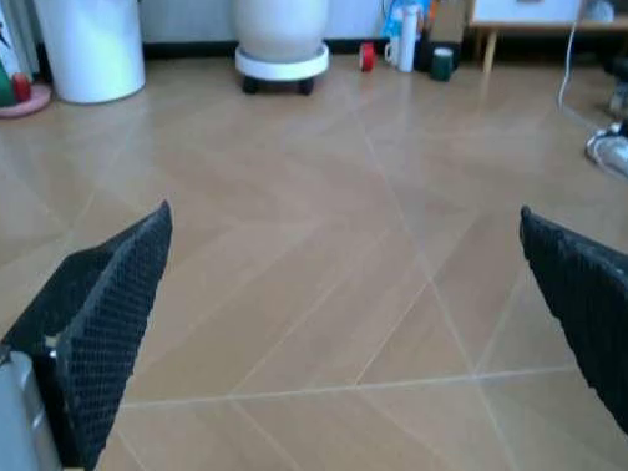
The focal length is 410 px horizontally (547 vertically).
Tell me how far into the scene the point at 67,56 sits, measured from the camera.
Approximately 145 cm.
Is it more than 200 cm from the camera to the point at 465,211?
No
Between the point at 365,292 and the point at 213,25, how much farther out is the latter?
112 cm more distance.
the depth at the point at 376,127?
The point at 376,127 sits about 142 cm away.
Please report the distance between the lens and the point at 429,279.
Depth: 87 cm.
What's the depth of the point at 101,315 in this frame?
The depth is 8 cm.
